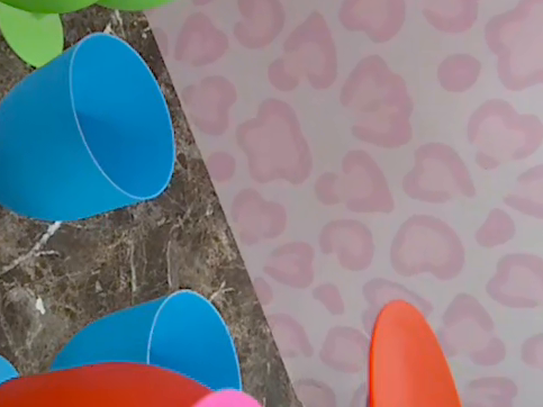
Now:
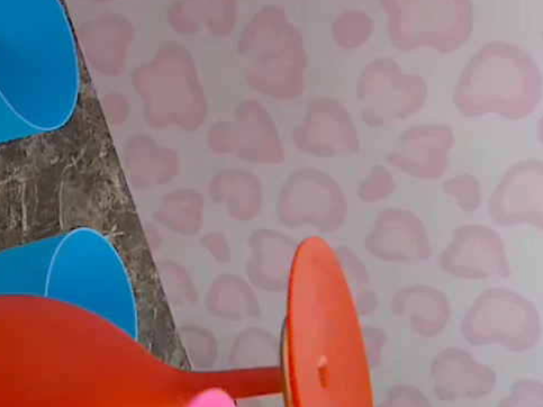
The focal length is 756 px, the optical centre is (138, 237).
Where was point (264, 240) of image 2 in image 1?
[379, 289]
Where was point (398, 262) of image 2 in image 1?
[526, 309]
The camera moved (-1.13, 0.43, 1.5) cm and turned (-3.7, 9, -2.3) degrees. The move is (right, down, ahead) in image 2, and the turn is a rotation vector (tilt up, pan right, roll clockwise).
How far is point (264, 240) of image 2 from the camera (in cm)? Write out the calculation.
Same point in image 1: (379, 289)
Lens distortion: small
With the camera's turn undone = (379, 289) rotated by (3.7, -9, 2.3) degrees = (252, 246)
Disparity in x = 252 - 264 = -12 px
Pixels from centre = 252 - 138 = 114 px
Depth = (focal length * move right - pixels from centre * move ahead) / disparity = (756 * (-1.13) - 114 * 1.5) / (-12) = (-854.28 - 171) / (-12) = -1025.28 / (-12) = 85.4 cm
